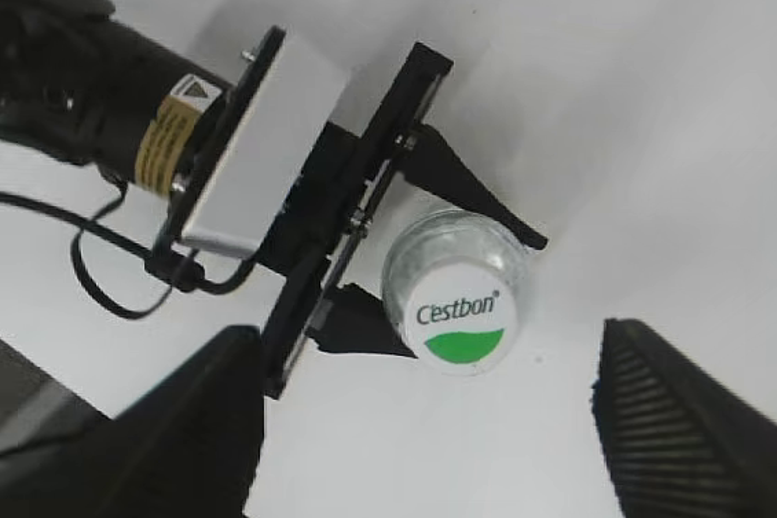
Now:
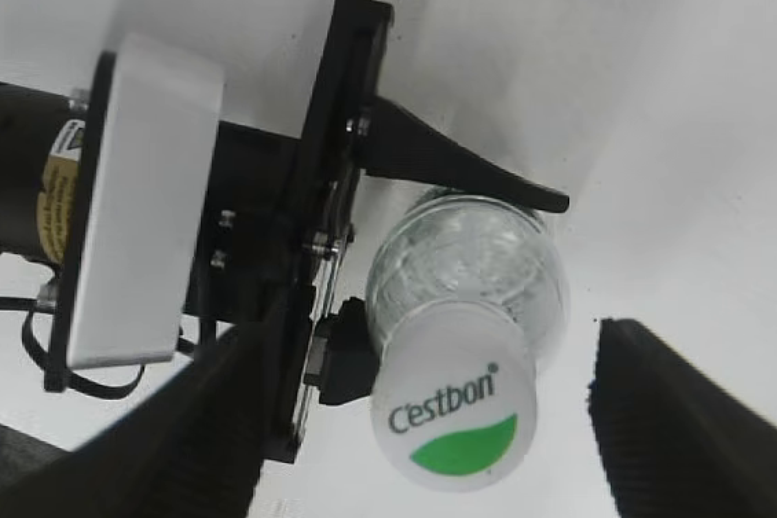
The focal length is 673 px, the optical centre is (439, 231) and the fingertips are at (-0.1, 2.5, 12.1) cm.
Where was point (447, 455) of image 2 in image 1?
[450, 347]
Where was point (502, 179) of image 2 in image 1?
[501, 208]
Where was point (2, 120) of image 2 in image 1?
[135, 57]
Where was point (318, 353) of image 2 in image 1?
[323, 313]
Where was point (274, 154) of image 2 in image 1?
[338, 143]
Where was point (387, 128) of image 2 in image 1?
[427, 148]
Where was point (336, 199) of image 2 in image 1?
[373, 191]
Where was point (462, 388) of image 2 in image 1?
[472, 302]
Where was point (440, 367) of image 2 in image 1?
[460, 285]
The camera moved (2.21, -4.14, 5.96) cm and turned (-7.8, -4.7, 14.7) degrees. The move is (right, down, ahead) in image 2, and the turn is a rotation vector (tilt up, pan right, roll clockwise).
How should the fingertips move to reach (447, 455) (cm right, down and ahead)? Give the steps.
Same point in image 1: (450, 347)
Lens distortion: small
With the camera's turn undone = (450, 347) rotated by (7.8, 4.7, -14.7) degrees = (522, 242)
Parallax in y = 242 - 455 = -213 px
Pixels from centre = 242 - 231 = 11 px
Depth = (focal length · move down - pixels from centre · move ahead) / parallax = (673 · (-4.14) - 11 · 5.96) / (-213) = (-2786.22 - 65.56) / (-213) = -2851.78 / (-213) = 13.4 cm
Right of the camera = (x - centre x) · depth / focal length = (447 - 439) · 13.4 / 673 = 0.2 cm
Down from the camera = (y - centre y) · depth / focal length = (455 - 231) · 13.4 / 673 = 4.5 cm
From the fingertips = (right, down, depth) - fingertips = (0.2, 4.5, 13.4) - (-0.1, 2.5, 12.1) = (0.3, 2.0, 1.3) cm
Would closing now pinch that exact spot? no
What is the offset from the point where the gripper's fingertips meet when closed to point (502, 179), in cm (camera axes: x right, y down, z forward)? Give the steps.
Same point in image 1: (501, 208)
Lens distortion: small
With the camera's turn undone = (501, 208) rotated by (7.8, 4.7, -14.7) degrees = (538, 93)
Parallax in y = 93 - 179 = -86 px
Pixels from centre = 93 - 231 = -138 px
Depth = (focal length · move down - pixels from centre · move ahead) / parallax = (673 · (-4.14) - (-138) · 5.96) / (-86) = (-2786.22 - (-822.48)) / (-86) = -1963.74 / (-86) = 22.8 cm
Right of the camera = (x - centre x) · depth / focal length = (502 - 439) · 22.8 / 673 = 2.1 cm
Down from the camera = (y - centre y) · depth / focal length = (179 - 231) · 22.8 / 673 = -1.8 cm
From the fingertips = (right, down, depth) - fingertips = (2.1, -1.8, 22.8) - (-0.1, 2.5, 12.1) = (2.2, -4.3, 10.7) cm
Would closing now pinch that exact spot? no
